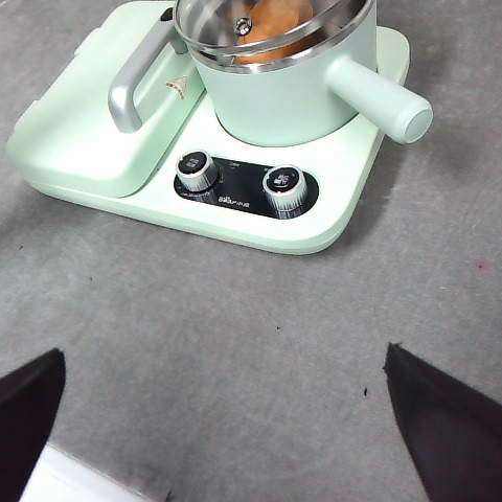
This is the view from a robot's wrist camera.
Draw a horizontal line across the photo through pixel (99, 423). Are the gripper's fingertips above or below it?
Above.
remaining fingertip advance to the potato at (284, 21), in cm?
~31.8 cm.
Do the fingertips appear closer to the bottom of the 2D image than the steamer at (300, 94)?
Yes.
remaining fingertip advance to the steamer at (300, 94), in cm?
~28.5 cm.
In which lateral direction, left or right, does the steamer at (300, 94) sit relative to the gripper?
Right.
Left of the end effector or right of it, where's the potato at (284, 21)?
Right.
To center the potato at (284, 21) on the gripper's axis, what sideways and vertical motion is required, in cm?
Right by 4.8 cm; up by 10.5 cm.
